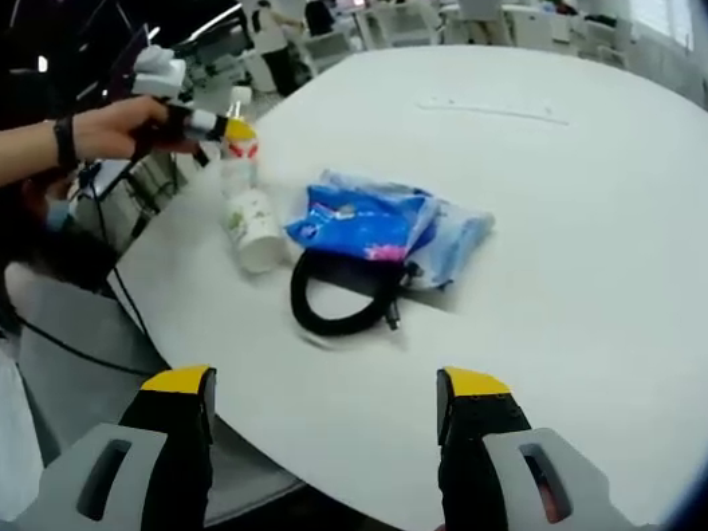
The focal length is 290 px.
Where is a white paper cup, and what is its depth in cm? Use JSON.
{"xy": [254, 229], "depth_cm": 29.9}
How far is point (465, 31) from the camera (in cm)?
203.0
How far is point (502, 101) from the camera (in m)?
0.421
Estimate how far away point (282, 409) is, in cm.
21.1
